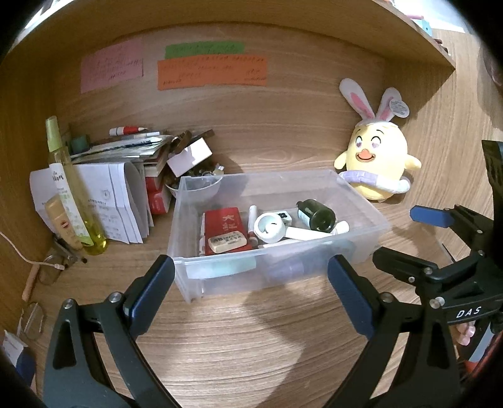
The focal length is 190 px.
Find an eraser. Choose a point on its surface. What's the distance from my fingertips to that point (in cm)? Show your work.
Where the fingertips would meet: pixel (250, 252), depth ~ 13.1 cm
Eraser: pixel (227, 242), depth ~ 20.6 cm
Ahead = object depth - fingertip depth = 20.6 - 13.1 = 7.5 cm
Right of the fingertips ~ -2.5 cm
Down from the fingertips ~ 0.9 cm
Distance = sqrt(ahead**2 + right**2 + down**2) = sqrt(7.5**2 + (-2.5)**2 + 0.9**2) = 8.0 cm
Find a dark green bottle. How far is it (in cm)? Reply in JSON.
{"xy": [317, 215], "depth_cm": 25.1}
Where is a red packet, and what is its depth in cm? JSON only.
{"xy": [225, 221], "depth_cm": 27.8}
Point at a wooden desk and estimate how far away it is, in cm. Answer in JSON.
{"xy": [251, 351], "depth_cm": 14.5}
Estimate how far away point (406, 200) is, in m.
0.352
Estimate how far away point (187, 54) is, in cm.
25.8
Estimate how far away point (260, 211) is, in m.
0.336
